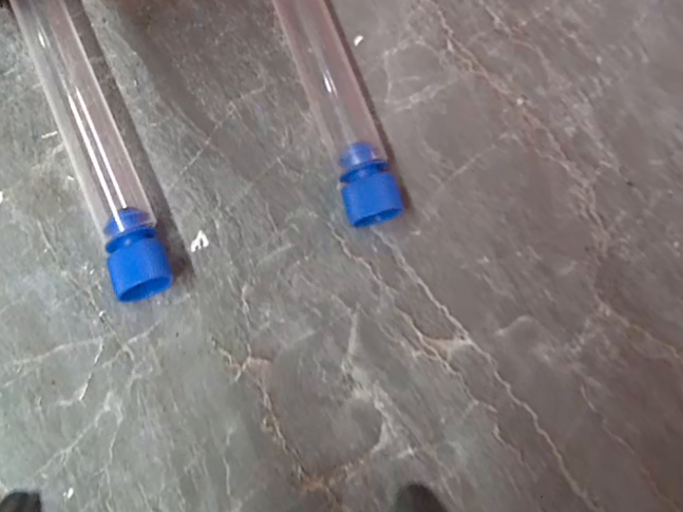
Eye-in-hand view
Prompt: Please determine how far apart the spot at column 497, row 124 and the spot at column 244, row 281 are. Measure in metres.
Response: Roughly 0.094 metres in a straight line.

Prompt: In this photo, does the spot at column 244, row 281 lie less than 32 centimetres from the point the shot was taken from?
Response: yes

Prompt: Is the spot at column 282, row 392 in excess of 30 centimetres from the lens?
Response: no

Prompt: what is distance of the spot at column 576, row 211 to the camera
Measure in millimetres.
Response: 232 millimetres.

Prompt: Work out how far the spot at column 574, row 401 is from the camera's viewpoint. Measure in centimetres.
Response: 21.8 centimetres, roughly.

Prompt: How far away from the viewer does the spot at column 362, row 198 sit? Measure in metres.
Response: 0.199 metres or so.

